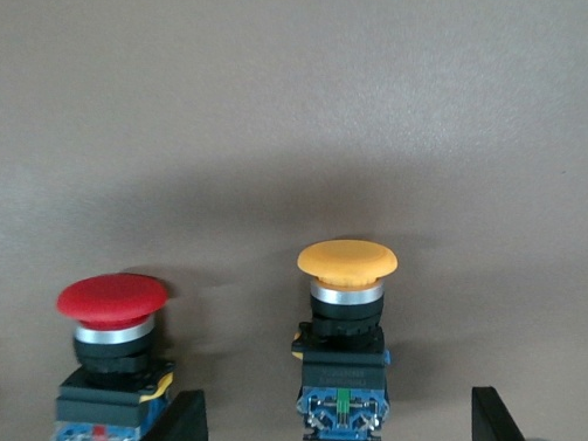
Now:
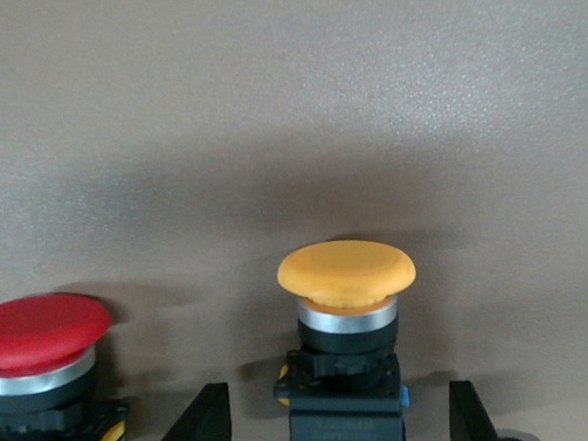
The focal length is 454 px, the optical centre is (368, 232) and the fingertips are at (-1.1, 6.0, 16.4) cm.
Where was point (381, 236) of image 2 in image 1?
[374, 237]
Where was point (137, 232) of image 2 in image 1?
[187, 228]
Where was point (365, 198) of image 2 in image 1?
[362, 208]
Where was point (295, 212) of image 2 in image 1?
[309, 217]
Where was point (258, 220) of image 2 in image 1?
[281, 222]
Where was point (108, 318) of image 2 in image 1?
[164, 293]
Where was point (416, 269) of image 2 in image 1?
[398, 261]
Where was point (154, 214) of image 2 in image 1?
[201, 216]
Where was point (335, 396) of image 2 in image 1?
[336, 351]
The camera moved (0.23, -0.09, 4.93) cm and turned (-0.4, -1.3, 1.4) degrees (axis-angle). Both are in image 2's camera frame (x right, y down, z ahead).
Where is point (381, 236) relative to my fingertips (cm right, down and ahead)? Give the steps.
In image 1: (374, 237)
Lens distortion: small
With the camera's turn undone = (374, 237) rotated by (0.4, 1.3, -1.4) degrees = (384, 234)
Disparity in x = 384 − 381 = 3 px, too small to triangulate
Depth ≈ 14.9 cm
Right of the camera = (x − centre x) × depth ÷ focal length = (381 − 368) × 14.9 ÷ 454 = 0.4 cm
Down from the camera = (y − centre y) × depth ÷ focal length = (236 − 232) × 14.9 ÷ 454 = 0.1 cm
Offset = (right, down, depth) − fingertips = (0.4, 0.1, 14.9) − (-1.1, 6.0, 16.4) = (1.5, -5.9, -1.5) cm
Between the fingers? no
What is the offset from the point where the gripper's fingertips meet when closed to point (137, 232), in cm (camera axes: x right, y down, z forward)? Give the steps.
In image 1: (187, 228)
Lens distortion: small
With the camera's turn undone = (187, 228) rotated by (0.4, 1.3, -1.4) degrees = (199, 229)
Disparity in x = 199 − 137 = 62 px
Pixels from centre = 199 − 368 = -169 px
Depth = (focal length × move right − pixels from centre × move ahead) ÷ disparity = (454 × 0.23 − (-169) × 4.93) ÷ 62 = (104.42 − (-833.17)) ÷ 62 = 937.59 ÷ 62 = 15.1 cm
Right of the camera = (x − centre x) × depth ÷ focal length = (137 − 368) × 15.1 ÷ 454 = -7.7 cm
Down from the camera = (y − centre y) × depth ÷ focal length = (232 − 232) × 15.1 ÷ 454 = 0.0 cm
Offset = (right, down, depth) − fingertips = (-7.7, 0.0, 15.1) − (-1.1, 6.0, 16.4) = (-6.6, -6.0, -1.3) cm
Between the fingers? no
